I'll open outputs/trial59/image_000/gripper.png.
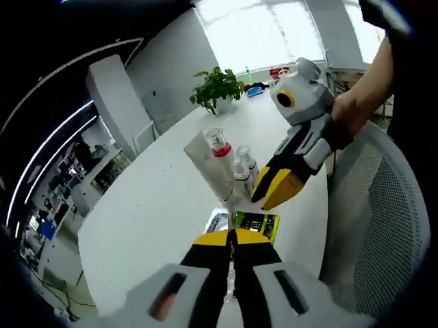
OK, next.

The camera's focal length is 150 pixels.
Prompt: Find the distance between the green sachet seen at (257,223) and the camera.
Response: 0.28 m.

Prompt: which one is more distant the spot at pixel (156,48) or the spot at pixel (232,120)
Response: The spot at pixel (156,48).

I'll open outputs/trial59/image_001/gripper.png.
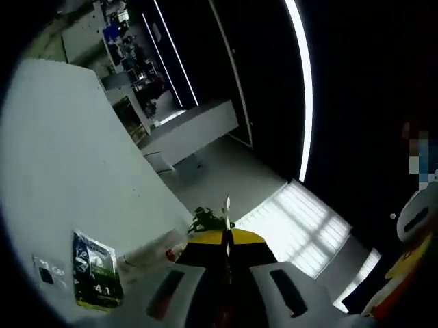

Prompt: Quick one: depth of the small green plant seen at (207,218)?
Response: 1.00 m.

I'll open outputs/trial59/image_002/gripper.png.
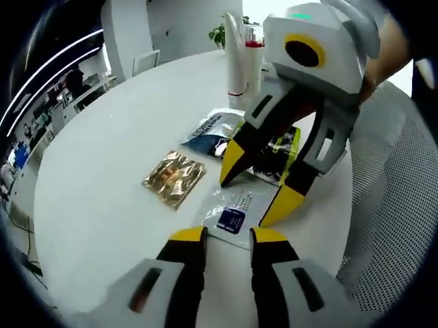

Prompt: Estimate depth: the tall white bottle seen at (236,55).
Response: 0.18 m.

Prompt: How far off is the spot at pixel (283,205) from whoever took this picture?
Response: 0.10 m.

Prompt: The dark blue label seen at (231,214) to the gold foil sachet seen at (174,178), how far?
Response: 0.08 m.

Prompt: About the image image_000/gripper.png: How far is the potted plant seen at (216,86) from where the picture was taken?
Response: 0.84 m.

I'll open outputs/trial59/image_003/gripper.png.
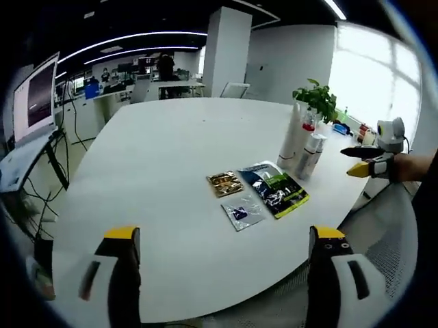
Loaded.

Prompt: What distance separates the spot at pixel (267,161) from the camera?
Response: 0.40 m.

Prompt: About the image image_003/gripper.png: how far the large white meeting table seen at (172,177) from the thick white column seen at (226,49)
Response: 3.00 m.

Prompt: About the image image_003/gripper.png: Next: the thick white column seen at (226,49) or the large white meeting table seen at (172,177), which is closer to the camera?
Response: The large white meeting table.

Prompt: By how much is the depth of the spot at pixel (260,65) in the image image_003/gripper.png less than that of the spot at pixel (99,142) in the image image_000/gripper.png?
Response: 0.81 m.

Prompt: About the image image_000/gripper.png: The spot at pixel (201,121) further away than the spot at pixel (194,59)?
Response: No.

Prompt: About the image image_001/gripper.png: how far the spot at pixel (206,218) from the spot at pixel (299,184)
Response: 2.40 m.

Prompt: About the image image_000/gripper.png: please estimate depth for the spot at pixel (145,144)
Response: 1.24 m.

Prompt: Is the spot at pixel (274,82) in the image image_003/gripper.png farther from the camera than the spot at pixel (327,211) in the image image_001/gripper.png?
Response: Yes.

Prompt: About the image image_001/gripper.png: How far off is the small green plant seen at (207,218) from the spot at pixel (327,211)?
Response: 2.39 m.

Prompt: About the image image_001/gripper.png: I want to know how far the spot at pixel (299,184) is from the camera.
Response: 2.67 m.

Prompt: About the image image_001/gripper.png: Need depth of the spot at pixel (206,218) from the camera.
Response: 1.00 m.

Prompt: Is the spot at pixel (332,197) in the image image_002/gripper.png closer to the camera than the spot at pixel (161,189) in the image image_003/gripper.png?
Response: Yes.

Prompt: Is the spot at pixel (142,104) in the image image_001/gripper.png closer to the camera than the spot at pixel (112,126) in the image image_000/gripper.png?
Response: No.

